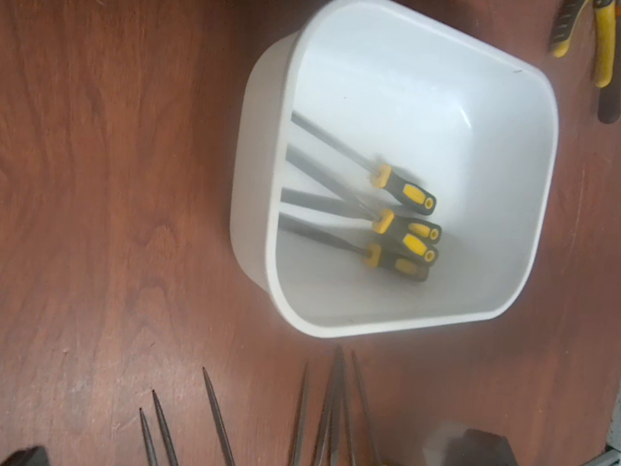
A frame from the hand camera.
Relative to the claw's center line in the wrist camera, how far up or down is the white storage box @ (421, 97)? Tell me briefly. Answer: Estimate: 1.7 centimeters up.
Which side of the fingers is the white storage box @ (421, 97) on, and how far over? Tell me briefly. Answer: 13.1 centimeters right, roughly.
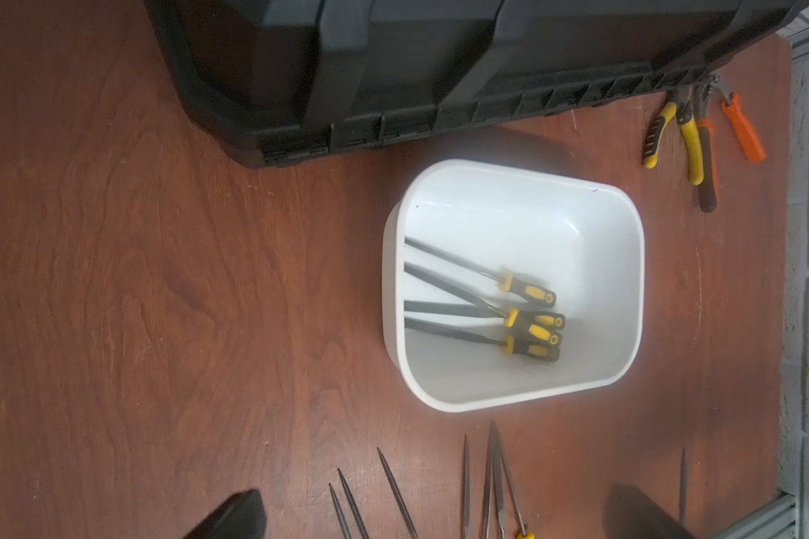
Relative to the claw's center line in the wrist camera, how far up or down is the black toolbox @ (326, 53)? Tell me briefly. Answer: Estimate: 9.8 centimeters up.
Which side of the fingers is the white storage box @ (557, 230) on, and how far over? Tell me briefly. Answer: 12.3 centimeters right, roughly.
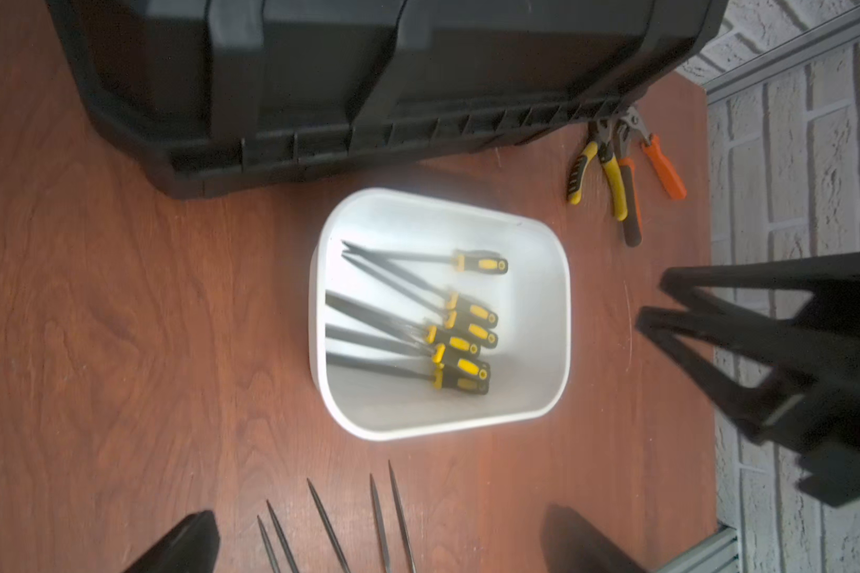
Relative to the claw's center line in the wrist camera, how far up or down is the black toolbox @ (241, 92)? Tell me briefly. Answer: Estimate: 10.0 centimeters up.
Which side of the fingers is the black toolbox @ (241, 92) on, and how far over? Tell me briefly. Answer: 5.2 centimeters left, roughly.
